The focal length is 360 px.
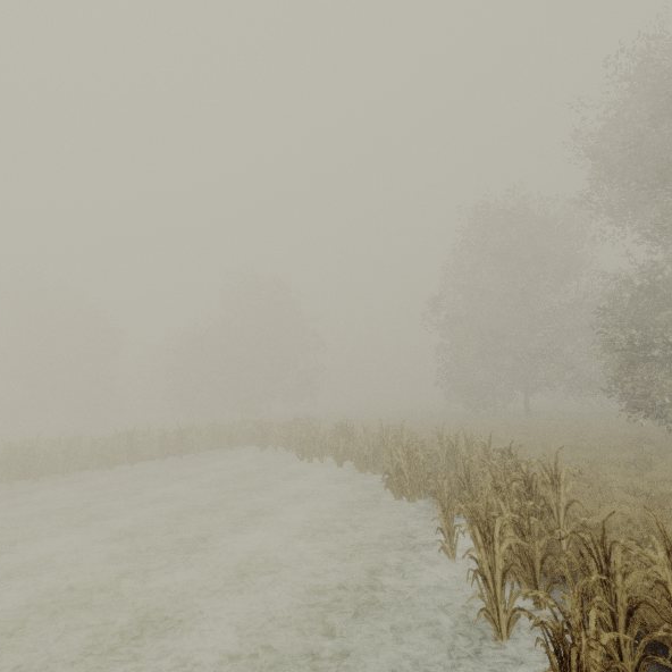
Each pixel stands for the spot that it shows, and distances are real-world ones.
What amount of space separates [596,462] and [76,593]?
52.0 ft

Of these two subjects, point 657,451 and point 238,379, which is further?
point 238,379

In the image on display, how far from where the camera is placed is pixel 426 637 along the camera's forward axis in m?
5.22

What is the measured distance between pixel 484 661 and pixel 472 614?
39.2 inches

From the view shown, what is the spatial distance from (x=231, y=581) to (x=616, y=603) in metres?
6.95

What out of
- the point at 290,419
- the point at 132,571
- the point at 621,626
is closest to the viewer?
the point at 621,626

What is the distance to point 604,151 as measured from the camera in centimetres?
1678

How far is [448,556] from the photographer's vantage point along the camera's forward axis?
7076 millimetres

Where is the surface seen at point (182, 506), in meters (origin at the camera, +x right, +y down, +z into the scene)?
(-5.54, 6.22, 13.14)

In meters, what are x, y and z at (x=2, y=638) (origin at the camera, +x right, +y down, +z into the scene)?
(-5.74, 5.24, 6.30)

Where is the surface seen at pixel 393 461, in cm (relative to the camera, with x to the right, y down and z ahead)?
(181, 395, 1120)

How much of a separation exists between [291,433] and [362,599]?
15.4 m

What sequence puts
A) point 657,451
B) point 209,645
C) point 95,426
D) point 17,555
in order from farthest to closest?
point 95,426
point 657,451
point 17,555
point 209,645

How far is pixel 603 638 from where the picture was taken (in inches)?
130

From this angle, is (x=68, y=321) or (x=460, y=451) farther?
(x=68, y=321)

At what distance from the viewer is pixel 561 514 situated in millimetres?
6669

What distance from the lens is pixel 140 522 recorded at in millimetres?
11748

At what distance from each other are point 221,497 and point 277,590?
7.65 meters

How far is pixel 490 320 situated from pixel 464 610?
30419mm

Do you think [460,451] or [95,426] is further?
[95,426]

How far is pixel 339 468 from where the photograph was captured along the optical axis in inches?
637

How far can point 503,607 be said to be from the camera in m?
4.76
